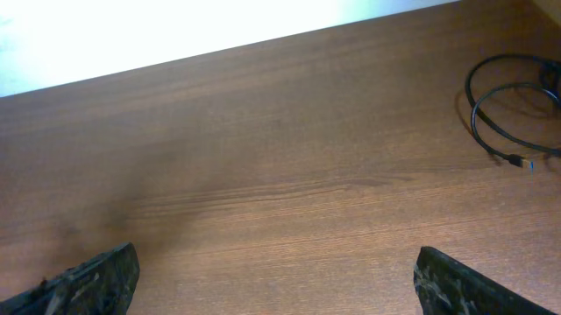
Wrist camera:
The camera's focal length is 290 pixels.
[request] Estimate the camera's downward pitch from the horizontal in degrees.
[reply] 57
